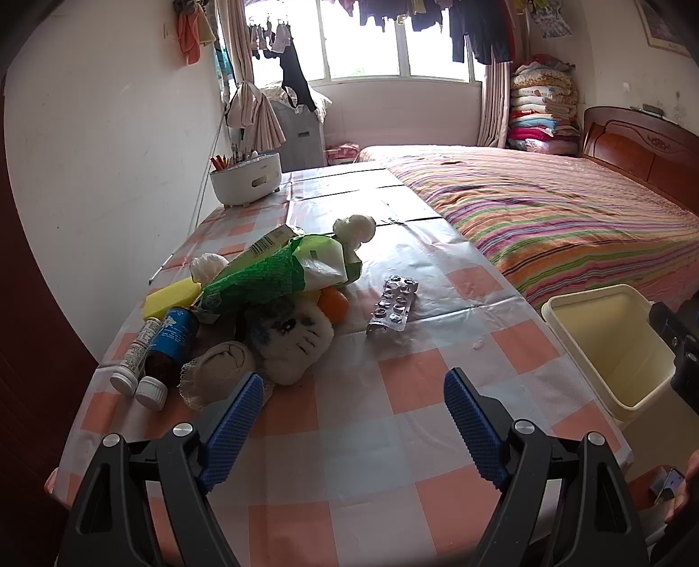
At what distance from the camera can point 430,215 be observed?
19.99 inches

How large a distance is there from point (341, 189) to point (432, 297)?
0.515 metres

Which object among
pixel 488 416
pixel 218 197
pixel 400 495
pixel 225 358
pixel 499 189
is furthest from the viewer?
pixel 218 197

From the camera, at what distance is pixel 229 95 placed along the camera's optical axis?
134.0 cm

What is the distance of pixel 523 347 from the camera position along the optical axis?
219 millimetres

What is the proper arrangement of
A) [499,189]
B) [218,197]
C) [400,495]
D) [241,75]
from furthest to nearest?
1. [241,75]
2. [218,197]
3. [499,189]
4. [400,495]

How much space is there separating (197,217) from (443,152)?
3.763 feet

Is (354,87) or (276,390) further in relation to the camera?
(354,87)

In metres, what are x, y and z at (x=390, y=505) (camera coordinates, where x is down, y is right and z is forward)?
(0.137, 0.025, 0.130)

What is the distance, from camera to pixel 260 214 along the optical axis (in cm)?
63.4

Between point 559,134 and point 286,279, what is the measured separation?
9.089 feet

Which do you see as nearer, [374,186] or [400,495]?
[400,495]

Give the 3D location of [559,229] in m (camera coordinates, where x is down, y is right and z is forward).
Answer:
(-0.111, 0.400, 0.413)

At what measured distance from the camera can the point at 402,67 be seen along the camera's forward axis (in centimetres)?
212.9

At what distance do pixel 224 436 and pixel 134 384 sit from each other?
23.6 cm

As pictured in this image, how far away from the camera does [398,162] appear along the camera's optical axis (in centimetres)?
102.7

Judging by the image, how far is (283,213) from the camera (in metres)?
0.608

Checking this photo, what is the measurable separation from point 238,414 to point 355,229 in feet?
0.862

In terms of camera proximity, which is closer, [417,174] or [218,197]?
[218,197]

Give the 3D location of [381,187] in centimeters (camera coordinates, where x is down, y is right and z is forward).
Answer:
(-25.6, 8.3, 70.3)

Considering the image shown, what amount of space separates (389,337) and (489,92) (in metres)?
3.111

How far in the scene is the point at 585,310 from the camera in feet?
0.847

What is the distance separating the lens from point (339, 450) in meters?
0.168
